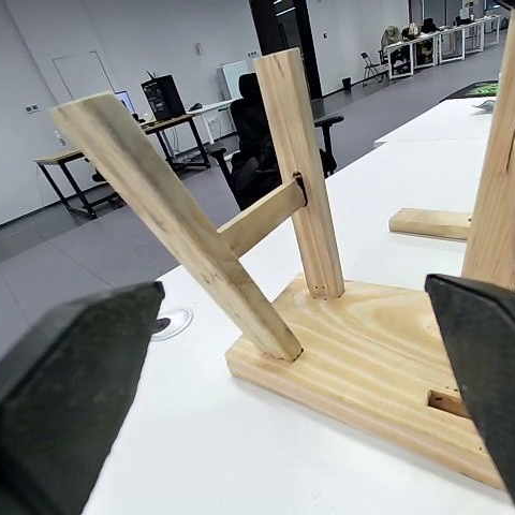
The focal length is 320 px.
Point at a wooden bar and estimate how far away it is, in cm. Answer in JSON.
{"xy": [96, 122], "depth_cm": 15.2}
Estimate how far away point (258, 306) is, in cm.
22.0
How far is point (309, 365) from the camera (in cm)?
25.1
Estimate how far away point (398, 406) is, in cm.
20.7
